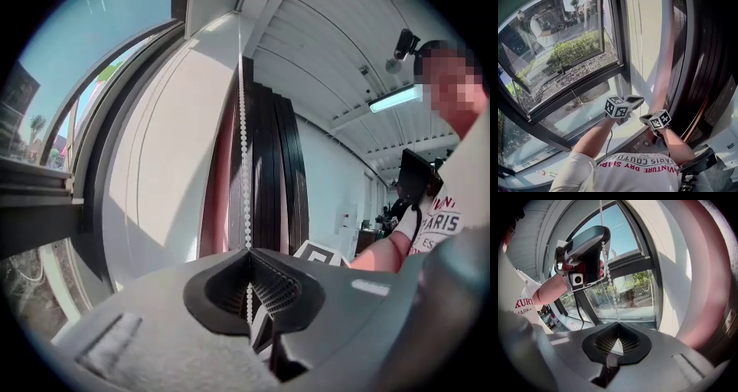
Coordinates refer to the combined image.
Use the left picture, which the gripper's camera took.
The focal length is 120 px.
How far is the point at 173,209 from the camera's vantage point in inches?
8.73

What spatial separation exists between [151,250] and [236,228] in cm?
21.9

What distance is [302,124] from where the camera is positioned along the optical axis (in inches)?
70.27

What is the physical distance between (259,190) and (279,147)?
0.231m

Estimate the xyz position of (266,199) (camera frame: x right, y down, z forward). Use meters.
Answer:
(0.089, 0.022, 0.472)

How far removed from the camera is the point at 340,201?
1.926 m

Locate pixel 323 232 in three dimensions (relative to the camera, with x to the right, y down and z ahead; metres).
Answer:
(1.321, 0.636, 1.687)

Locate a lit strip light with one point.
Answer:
(393, 99)

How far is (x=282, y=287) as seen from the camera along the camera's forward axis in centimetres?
6.3

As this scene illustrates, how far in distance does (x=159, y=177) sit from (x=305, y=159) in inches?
78.24

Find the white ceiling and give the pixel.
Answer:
(321, 68)

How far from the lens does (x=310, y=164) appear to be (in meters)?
1.754

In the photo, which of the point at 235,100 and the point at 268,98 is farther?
the point at 268,98

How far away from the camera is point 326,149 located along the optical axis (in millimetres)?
1925

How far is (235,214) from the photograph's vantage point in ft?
1.022

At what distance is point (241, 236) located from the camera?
31.4 centimetres

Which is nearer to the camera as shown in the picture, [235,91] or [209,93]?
[209,93]

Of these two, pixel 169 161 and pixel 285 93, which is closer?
pixel 169 161

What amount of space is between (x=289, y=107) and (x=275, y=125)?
194 mm
